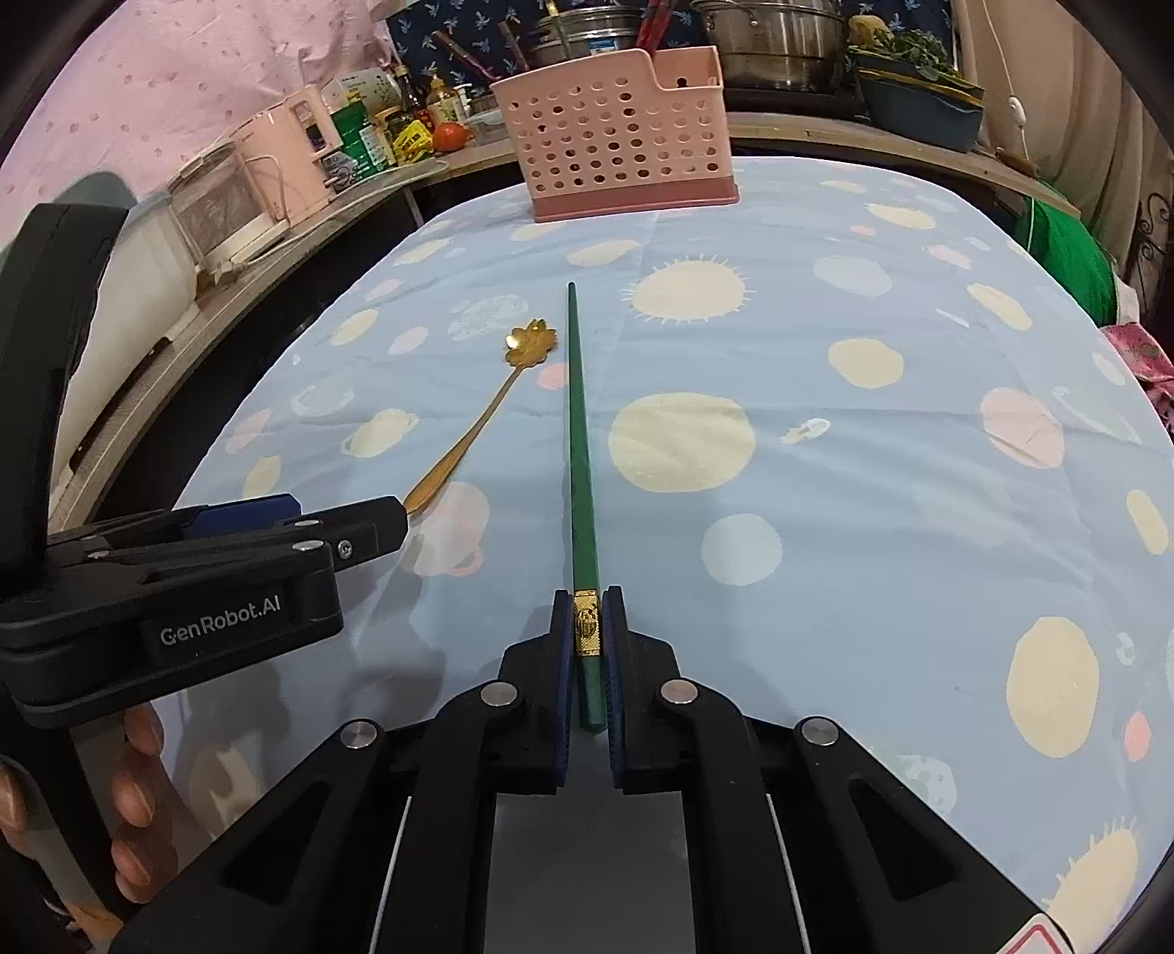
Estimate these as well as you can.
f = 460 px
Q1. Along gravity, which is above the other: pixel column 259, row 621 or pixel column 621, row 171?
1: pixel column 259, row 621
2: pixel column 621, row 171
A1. 1

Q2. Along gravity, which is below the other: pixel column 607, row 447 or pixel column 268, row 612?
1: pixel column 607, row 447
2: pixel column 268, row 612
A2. 1

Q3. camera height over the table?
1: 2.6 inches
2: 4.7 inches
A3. 2

